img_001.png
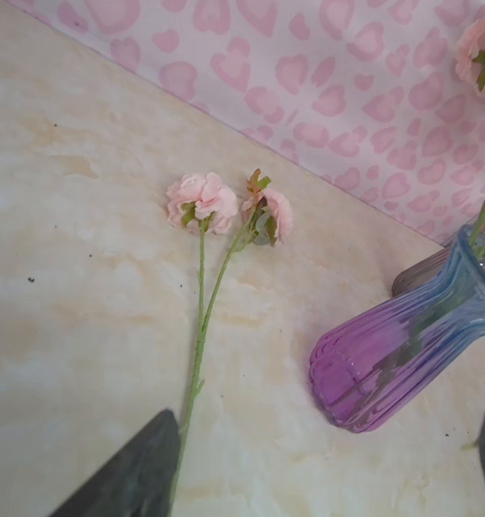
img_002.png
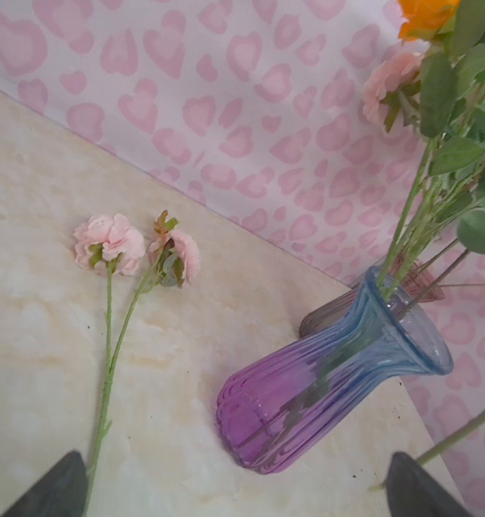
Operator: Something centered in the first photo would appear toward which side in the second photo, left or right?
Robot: Left
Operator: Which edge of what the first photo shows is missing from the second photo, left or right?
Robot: Left
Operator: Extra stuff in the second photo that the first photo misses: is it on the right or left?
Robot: Right
